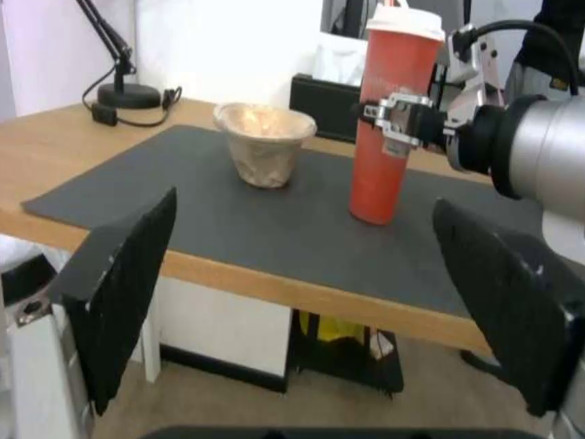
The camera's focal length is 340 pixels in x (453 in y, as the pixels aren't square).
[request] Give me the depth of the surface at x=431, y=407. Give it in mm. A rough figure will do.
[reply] Close to 1307 millimeters.
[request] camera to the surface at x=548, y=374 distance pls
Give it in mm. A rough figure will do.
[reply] About 83 millimeters.
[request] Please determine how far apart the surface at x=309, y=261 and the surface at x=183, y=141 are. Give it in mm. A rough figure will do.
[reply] 362 millimeters or so.
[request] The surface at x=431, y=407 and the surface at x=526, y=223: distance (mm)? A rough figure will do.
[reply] Straight line: 980 millimeters.
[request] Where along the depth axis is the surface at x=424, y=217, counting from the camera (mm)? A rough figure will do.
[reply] 480 millimeters from the camera.
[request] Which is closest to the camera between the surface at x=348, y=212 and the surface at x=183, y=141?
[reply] The surface at x=348, y=212 sits closer.
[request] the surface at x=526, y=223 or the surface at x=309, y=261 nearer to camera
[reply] The surface at x=309, y=261 is nearer.
